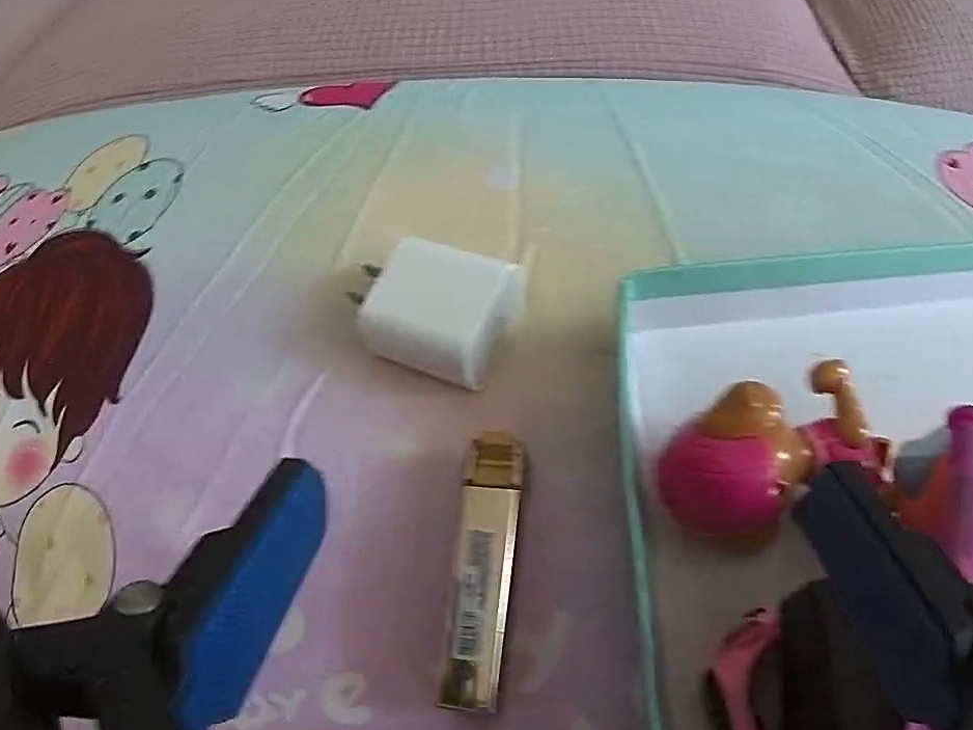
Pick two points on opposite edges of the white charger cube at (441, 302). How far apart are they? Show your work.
Physical size ≈ 4.3 cm
Edges: (416, 369), (461, 250)
Size in the image = √((461 - 416)² + (369 - 250)²) = 127 px
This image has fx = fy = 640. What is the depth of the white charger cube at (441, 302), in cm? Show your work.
Distance from the camera = focal length × physical size / size in the image = 640 × 4.3 / 127 = 21.7 cm
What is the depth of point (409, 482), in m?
0.190
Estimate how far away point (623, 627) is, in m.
0.163
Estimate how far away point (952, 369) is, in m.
0.199
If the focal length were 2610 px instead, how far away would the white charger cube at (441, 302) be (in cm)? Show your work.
Distance from the camera = focal length × physical size / size in the image = 2610 × 4.3 / 127 = 88.4 cm
